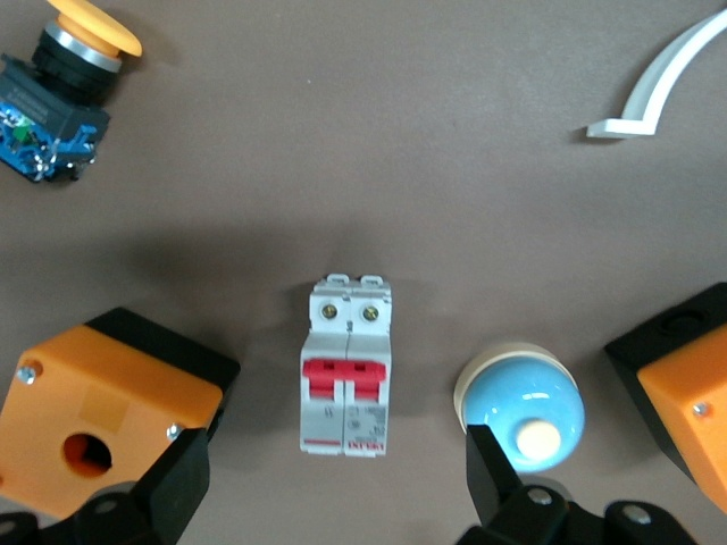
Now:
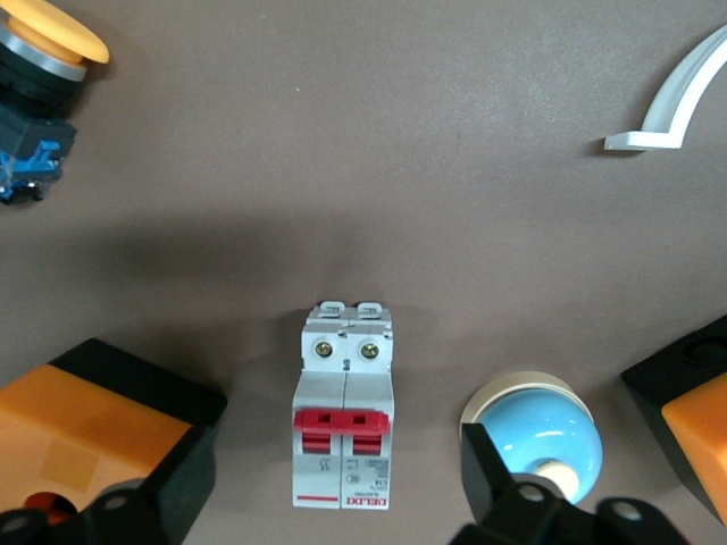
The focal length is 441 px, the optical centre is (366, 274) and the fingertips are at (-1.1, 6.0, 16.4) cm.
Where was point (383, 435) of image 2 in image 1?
[381, 382]
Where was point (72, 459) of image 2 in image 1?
[106, 403]
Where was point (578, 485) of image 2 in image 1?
[560, 443]
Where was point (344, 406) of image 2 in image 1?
[346, 357]
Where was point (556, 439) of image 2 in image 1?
[541, 402]
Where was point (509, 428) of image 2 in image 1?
[498, 391]
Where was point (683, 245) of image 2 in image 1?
[660, 226]
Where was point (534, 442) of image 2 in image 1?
[521, 403]
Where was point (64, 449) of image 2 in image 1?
[100, 394]
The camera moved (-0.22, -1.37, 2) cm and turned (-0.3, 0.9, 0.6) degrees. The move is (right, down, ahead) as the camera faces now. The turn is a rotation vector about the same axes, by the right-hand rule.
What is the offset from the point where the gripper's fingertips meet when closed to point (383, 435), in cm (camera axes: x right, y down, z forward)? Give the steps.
Match in image 1: (381, 382)
Lens distortion: small
Corrected for the turn = (381, 382) rotated by (0.3, -0.9, -0.6) degrees = (375, 379)
Disparity in y = 379 − 435 = -56 px
Pixels from centre = 379 − 274 = 105 px
Depth = (focal length × move down − pixels from centre × move ahead) ÷ disparity = (441 × (-1.37) − 105 × 2) ÷ (-56) = (-604.17 − 210) ÷ (-56) = -814.17 ÷ (-56) = 14.5 cm
Right of the camera = (x − centre x) × depth ÷ focal length = (383 − 366) × 14.5 ÷ 441 = 0.6 cm
Down from the camera = (y − centre y) × depth ÷ focal length = (435 − 274) × 14.5 ÷ 441 = 5.3 cm
Offset = (right, down, depth) − fingertips = (0.6, 5.3, 14.5) − (-1.1, 6.0, 16.4) = (1.7, -0.7, -1.9) cm
Would closing now pinch that exact spot? yes
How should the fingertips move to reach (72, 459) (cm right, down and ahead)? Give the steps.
Match in image 1: (106, 403)
Lens distortion: small
Corrected for the turn = (106, 403) rotated by (0.3, -0.9, -0.6) degrees = (98, 404)
Disparity in y = 404 − 459 = -55 px
Pixels from centre = 404 − 274 = 130 px
Depth = (focal length × move down − pixels from centre × move ahead) ÷ disparity = (441 × (-1.37) − 130 × 2) ÷ (-55) = (-604.17 − 260) ÷ (-55) = -864.17 ÷ (-55) = 15.7 cm
Right of the camera ≈ -10.6 cm
Down from the camera ≈ 6.7 cm
Offset = (right, down, depth) − fingertips = (-10.6, 6.7, 15.7) − (-1.1, 6.0, 16.4) = (-9.5, 0.7, -0.7) cm
Would closing now pinch that exact spot? no
